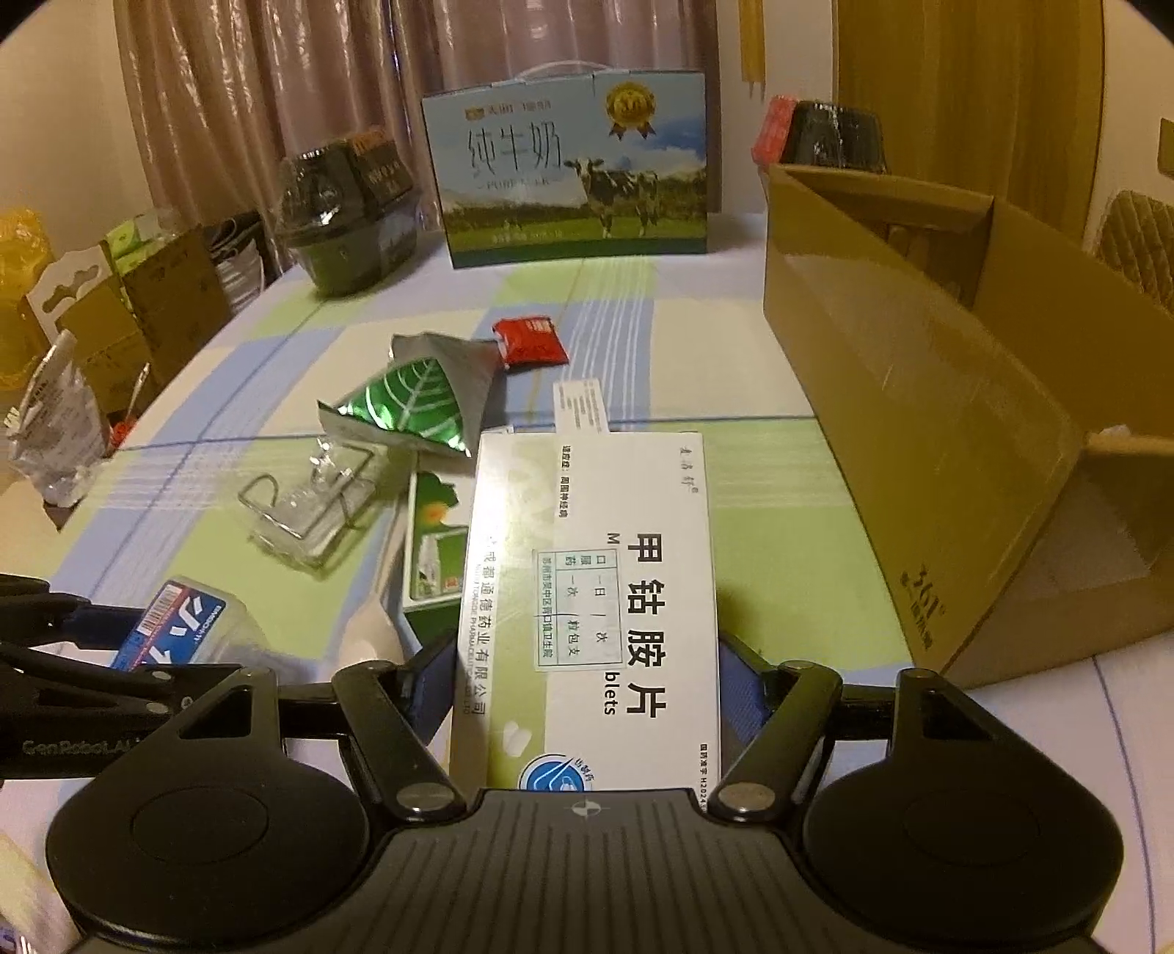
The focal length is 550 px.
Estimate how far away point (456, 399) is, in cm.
28.0
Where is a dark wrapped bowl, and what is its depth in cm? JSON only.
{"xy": [353, 213], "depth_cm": 46.6}
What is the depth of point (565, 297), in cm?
46.4
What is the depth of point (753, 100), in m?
0.83
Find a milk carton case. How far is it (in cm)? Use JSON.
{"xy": [573, 162], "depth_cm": 45.5}
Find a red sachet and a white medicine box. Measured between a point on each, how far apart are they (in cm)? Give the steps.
Red sachet: pixel (533, 342), depth ≈ 38.2 cm
White medicine box: pixel (595, 580), depth ≈ 13.6 cm
Gap across the image ≈ 14.3 cm
Depth gap = 38.2 - 13.6 = 24.6 cm
Straight-line distance = √(gap across the image² + depth gap²) = √(14.3² + 24.6²) = 28.5 cm
